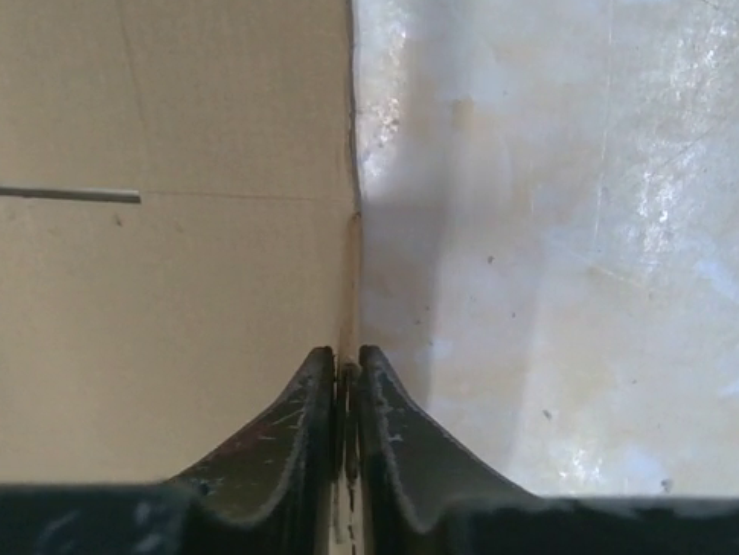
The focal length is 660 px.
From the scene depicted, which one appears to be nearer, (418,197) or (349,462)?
(349,462)

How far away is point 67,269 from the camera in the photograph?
0.191 meters

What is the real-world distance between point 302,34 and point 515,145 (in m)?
0.056

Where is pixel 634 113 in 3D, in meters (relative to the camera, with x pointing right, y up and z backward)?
(0.059, 0.037, -0.147)

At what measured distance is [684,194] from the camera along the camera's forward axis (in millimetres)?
154

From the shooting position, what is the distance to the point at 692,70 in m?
0.140

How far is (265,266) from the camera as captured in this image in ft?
0.597

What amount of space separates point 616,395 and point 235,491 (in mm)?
143

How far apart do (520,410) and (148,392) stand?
11.8cm

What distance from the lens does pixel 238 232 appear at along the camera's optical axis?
0.177 meters

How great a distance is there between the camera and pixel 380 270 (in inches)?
7.11

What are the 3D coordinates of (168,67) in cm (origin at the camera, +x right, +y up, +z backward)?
(-4.8, 5.0, -15.7)

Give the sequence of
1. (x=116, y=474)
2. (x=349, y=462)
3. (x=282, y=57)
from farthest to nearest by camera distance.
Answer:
1. (x=116, y=474)
2. (x=282, y=57)
3. (x=349, y=462)

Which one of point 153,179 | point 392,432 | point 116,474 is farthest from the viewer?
point 116,474

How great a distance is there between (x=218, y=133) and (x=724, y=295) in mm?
133

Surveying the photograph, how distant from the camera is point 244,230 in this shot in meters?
0.177

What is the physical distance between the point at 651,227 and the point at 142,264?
13.6cm

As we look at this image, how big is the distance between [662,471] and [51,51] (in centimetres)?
20.4

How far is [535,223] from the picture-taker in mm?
165

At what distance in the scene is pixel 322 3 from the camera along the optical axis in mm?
145

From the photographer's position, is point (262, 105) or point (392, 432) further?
point (262, 105)

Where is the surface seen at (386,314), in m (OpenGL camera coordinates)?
(0.005, -0.010, -0.187)

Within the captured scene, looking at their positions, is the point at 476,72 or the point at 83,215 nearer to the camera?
the point at 476,72
